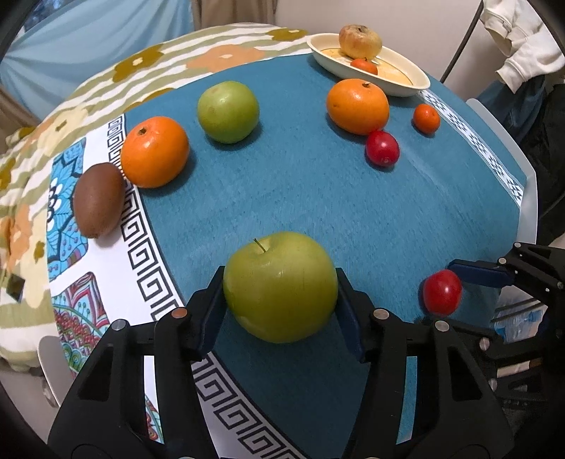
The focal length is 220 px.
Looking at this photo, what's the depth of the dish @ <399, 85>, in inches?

It's about 7.7 inches away.

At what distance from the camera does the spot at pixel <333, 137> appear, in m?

Depth: 0.187 metres.

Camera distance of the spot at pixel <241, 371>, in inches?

It's 3.9 inches away.

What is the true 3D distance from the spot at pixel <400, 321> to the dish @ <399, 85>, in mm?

Approximately 253 millimetres.

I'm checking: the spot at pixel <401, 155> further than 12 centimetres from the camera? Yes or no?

yes

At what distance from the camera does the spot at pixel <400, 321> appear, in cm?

I'd say 6.6 centimetres.

